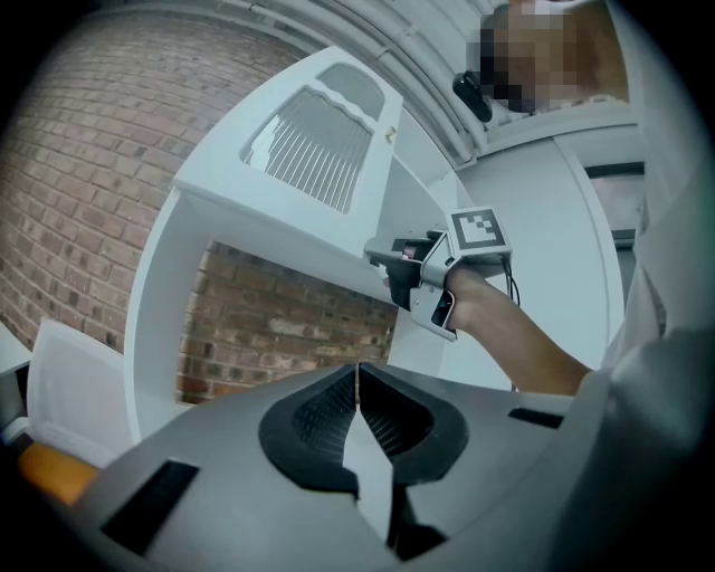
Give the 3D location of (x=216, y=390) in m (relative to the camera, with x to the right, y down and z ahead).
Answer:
(-0.411, 0.321, 0.359)

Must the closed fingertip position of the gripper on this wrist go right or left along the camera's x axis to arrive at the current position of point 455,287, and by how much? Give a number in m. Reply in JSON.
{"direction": "right", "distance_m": 0.105}

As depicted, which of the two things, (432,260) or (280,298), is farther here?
(280,298)

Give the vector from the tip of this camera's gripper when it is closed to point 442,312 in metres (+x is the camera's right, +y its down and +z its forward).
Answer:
(0.093, -0.018, 0.072)

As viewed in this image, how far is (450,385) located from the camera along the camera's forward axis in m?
0.07

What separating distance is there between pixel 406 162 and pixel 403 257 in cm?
72.0

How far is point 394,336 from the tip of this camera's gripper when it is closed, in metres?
0.62

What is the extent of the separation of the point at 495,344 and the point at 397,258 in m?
0.16

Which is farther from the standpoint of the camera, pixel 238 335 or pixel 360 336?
pixel 360 336

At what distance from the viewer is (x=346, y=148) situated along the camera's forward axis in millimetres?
271

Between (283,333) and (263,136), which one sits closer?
(263,136)

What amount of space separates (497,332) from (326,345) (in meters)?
0.55

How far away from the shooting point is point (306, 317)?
1.803ft

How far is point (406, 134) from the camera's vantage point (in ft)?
1.77

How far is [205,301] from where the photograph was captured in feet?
1.20

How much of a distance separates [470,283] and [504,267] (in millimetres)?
56

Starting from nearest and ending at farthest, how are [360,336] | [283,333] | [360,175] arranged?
[360,175]
[283,333]
[360,336]

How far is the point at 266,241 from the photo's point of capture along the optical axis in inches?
11.34

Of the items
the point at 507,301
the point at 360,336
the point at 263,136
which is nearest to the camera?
the point at 507,301

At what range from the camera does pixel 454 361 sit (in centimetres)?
67.8

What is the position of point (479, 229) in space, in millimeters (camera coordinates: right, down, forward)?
(137, -58, 157)

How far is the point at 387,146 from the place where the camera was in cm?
32.2

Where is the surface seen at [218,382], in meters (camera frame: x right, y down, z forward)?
(-0.401, 0.295, 0.367)

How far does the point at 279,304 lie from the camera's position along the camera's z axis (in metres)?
0.50

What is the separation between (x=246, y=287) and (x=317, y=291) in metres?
0.23

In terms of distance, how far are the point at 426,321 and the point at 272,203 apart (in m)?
0.24

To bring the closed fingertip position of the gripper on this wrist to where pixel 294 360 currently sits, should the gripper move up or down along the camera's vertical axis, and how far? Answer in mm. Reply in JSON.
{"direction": "down", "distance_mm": 211}
